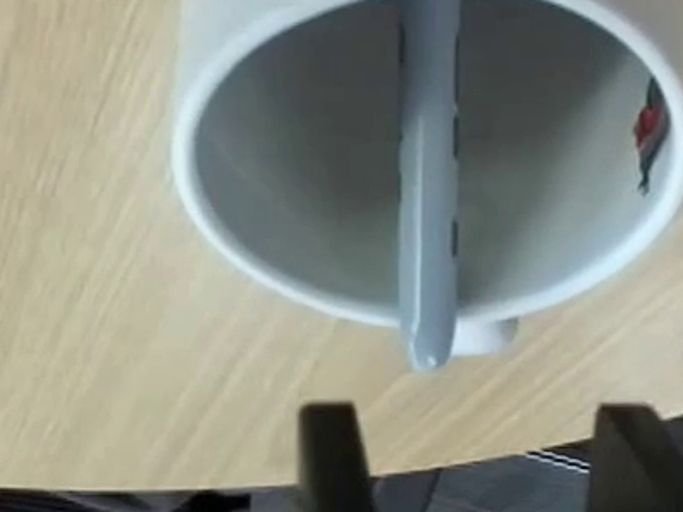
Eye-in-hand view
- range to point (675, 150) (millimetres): 209
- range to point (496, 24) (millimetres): 267
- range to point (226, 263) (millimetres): 400
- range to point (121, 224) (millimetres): 384
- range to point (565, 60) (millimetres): 262
